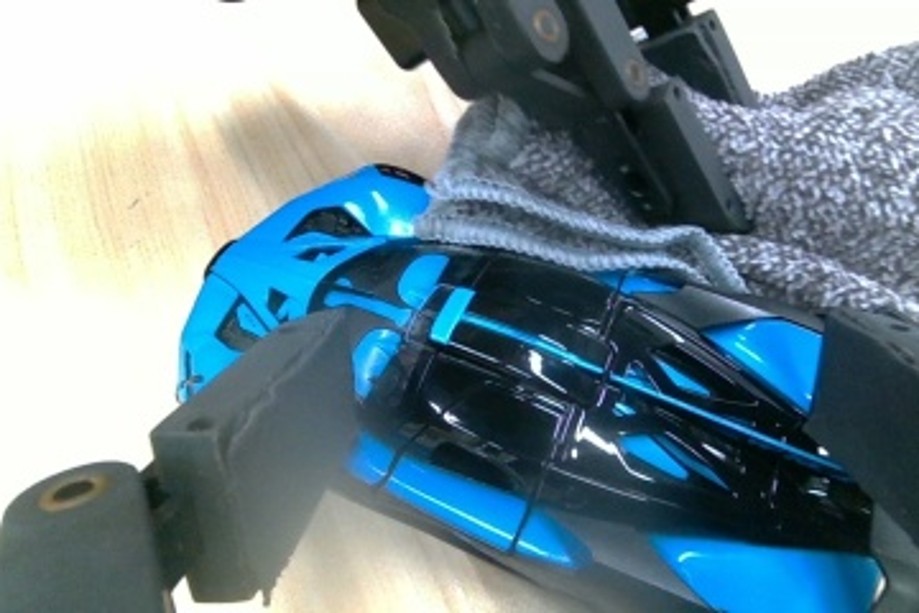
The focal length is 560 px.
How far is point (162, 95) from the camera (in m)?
0.173
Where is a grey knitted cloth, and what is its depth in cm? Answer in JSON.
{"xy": [902, 164], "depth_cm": 11.2}
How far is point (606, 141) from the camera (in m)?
0.111
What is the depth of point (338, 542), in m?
0.111
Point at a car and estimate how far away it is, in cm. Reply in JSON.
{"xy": [583, 407], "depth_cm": 9.5}
